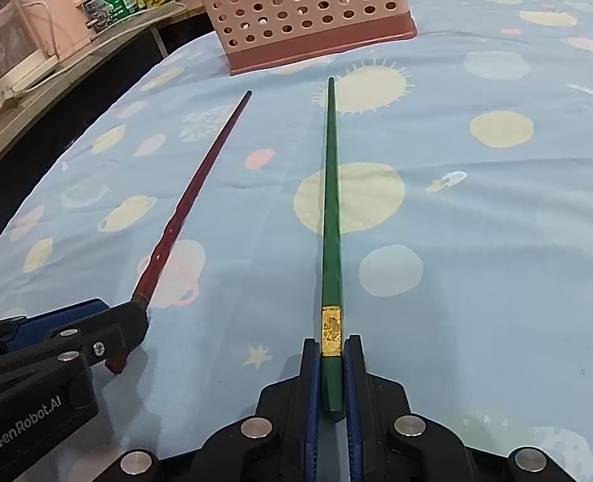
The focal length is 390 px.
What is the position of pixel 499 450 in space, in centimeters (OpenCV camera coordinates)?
(5.7, 6.0, 8.9)

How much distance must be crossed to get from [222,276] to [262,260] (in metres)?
0.020

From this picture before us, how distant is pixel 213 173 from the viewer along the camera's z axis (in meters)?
0.237

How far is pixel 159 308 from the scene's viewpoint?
17.1cm

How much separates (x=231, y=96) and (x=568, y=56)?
277 millimetres

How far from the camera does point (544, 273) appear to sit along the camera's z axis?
0.121 meters

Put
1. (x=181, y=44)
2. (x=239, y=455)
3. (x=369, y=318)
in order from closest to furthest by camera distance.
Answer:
(x=239, y=455)
(x=369, y=318)
(x=181, y=44)

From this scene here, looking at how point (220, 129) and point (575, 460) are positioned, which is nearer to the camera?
point (575, 460)

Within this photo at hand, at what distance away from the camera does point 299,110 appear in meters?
0.257

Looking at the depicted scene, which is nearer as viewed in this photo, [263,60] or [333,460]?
[333,460]

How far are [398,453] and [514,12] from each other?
1.378ft

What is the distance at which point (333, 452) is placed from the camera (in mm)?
105

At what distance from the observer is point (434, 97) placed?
0.219 metres

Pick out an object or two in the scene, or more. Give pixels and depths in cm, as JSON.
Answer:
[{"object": "green chopstick", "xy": [331, 211], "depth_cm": 17.3}]

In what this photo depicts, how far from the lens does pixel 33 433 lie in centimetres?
6.8

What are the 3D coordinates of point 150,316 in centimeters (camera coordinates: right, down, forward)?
(-6.8, 3.4, 17.0)

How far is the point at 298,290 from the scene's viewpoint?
0.153m

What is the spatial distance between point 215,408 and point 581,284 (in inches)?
5.49
